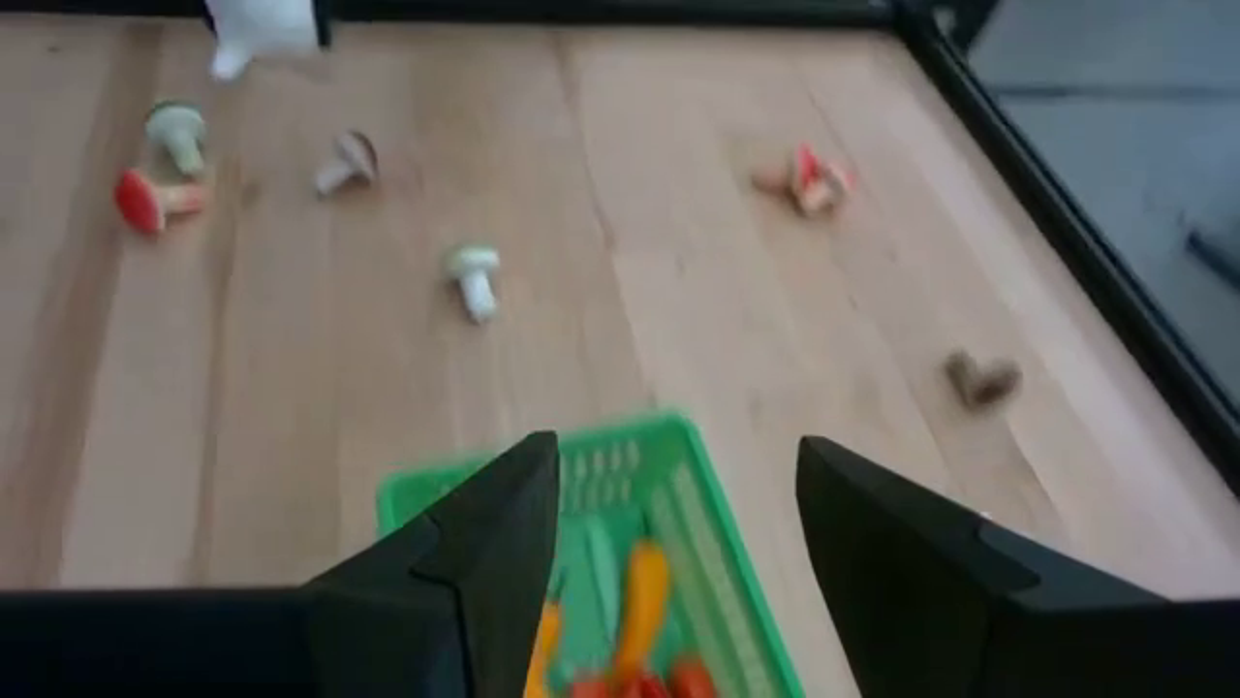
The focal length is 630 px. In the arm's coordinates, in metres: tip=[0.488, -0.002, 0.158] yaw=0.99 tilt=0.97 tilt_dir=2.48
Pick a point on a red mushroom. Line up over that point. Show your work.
Red mushroom: at (148, 202)
Where the gripper would land: (601, 637)
Gap right in the image ≈ -0.218 m
Gap up in the image ≈ 0.172 m
Image right, in the arm's axes = (cos(yaw), sin(yaw)) = (cos(0.99), sin(0.99)) = (0.549, 0.836)
Image up, in the arm's axes = (-sin(yaw), cos(yaw)) = (-0.836, 0.549)
Move = gap right * image right + gap up * image up = -0.218 * (0.549, 0.836) + 0.172 * (-0.836, 0.549) = (-0.263, -0.088) m
New position = tip + move = (0.488, -0.002) + (-0.263, -0.088) = (0.225, -0.090) m
Distance to move = sqrt((-0.263)^2 + (-0.088)^2) = 0.277 m
Lined up before the move (within 0.02 m)? 0.277 >= 0.02, so no
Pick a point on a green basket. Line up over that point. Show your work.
Green basket: at (640, 485)
Where the gripper would land: (601, 637)
Gap right in the image ≈ 0.013 m
Gap up in the image ≈ 0.055 m
Image right, in the arm's axes = (cos(yaw), sin(yaw)) = (cos(0.99), sin(0.99)) = (0.549, 0.836)
Image up, in the arm's axes = (-sin(yaw), cos(yaw)) = (-0.836, 0.549)
Move = gap right * image right + gap up * image up = 0.013 * (0.549, 0.836) + 0.055 * (-0.836, 0.549) = (-0.039, 0.041) m
New position = tip + move = (0.488, -0.002) + (-0.039, 0.041) = (0.449, 0.039) m
Distance to move = sqrt((-0.039)^2 + 0.041^2) = 0.057 m
Lined up before the move (within 0.02 m)? 0.057 >= 0.02, so no
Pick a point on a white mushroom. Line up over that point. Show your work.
White mushroom: at (475, 258)
Where the gripper would land: (601, 637)
Gap right in the image ≈ -0.067 m
Gap up in the image ≈ 0.158 m
Image right, in the arm's axes = (cos(yaw), sin(yaw)) = (cos(0.99), sin(0.99)) = (0.549, 0.836)
Image up, in the arm's axes = (-sin(yaw), cos(yaw)) = (-0.836, 0.549)
Move = gap right * image right + gap up * image up = -0.067 * (0.549, 0.836) + 0.158 * (-0.836, 0.549) = (-0.169, 0.031) m
New position = tip + move = (0.488, -0.002) + (-0.169, 0.031) = (0.319, 0.029) m
Distance to move = sqrt((-0.169)^2 + 0.031^2) = 0.172 m
Lined up before the move (within 0.02 m)? 0.172 >= 0.02, so no
